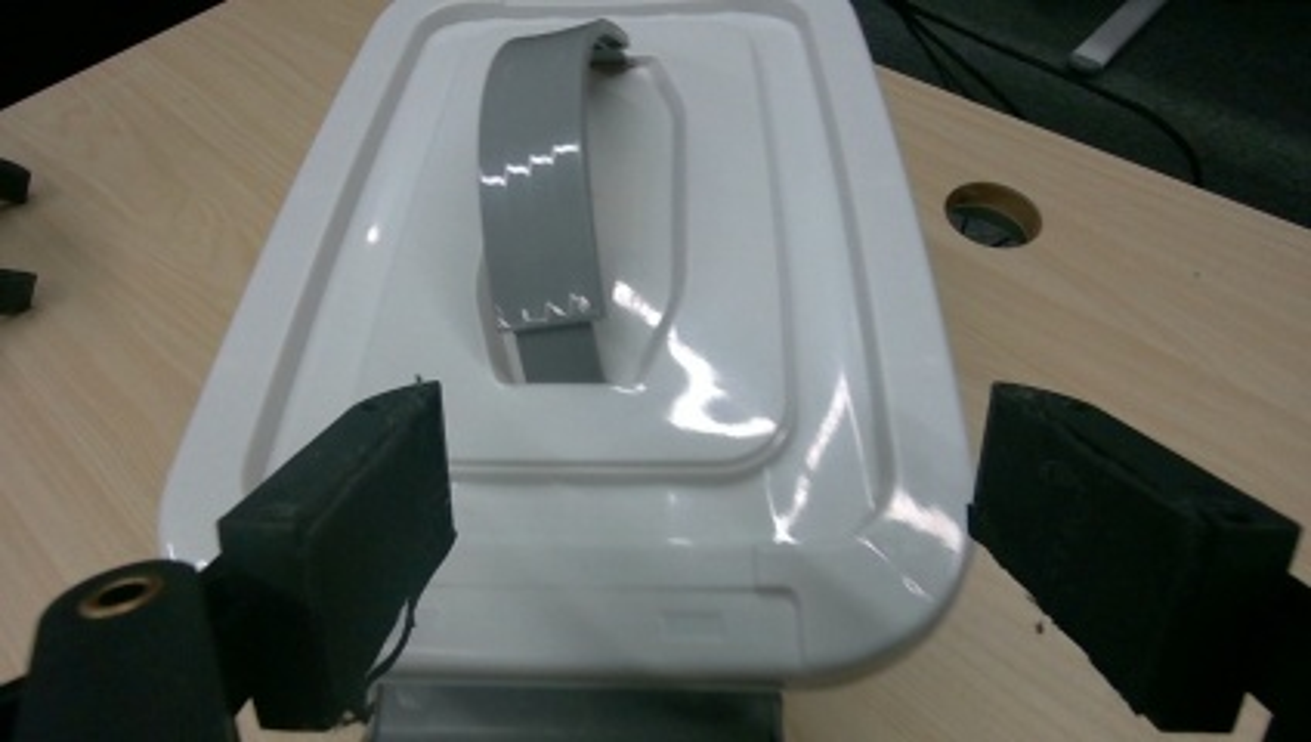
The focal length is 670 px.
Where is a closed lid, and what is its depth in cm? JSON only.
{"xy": [619, 384], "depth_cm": 16.3}
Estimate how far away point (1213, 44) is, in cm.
144.1
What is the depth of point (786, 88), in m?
0.219
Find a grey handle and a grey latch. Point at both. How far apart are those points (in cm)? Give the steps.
Grey handle: at (548, 217), depth ≈ 15.9 cm
Grey latch: at (573, 712), depth ≈ 14.0 cm
Difference across the image ≈ 10.8 cm
Depth difference = 15.9 - 14.0 = 1.9 cm
Total distance = √(difference across the image² + depth difference²) = √(10.8² + 1.9²) = 11.0 cm
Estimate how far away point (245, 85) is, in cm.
44.8
